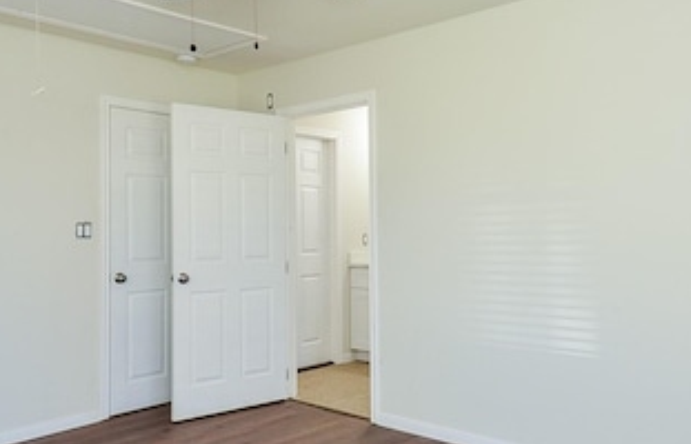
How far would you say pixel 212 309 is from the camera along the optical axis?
455 centimetres

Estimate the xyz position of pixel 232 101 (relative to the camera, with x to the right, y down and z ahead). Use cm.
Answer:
(-91, -96, 533)

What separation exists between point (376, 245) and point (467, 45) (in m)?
1.36

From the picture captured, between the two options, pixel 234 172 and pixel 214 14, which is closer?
pixel 214 14

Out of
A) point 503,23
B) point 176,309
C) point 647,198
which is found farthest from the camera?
point 176,309

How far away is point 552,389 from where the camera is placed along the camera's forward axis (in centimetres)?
345

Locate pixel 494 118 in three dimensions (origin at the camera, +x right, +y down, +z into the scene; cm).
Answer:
(85, -58, 375)

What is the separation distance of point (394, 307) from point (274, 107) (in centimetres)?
185

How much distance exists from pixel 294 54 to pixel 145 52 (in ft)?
3.37

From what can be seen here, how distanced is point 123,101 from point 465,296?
2679mm

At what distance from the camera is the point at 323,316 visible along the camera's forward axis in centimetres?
615

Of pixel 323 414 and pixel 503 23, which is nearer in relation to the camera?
pixel 503 23

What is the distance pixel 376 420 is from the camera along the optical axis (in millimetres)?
4276

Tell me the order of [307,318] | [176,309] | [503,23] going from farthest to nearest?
[307,318]
[176,309]
[503,23]

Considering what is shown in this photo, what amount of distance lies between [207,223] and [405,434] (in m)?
1.96

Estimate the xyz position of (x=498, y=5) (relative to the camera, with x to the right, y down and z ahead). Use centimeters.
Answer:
(85, -119, 371)

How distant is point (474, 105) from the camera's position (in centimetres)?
384

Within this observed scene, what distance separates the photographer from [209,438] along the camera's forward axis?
158 inches

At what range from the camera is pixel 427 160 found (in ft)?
13.3

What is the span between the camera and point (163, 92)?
15.8 ft

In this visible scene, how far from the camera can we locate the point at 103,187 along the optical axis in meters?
4.47

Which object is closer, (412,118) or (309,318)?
(412,118)

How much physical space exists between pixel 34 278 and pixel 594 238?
10.9 ft
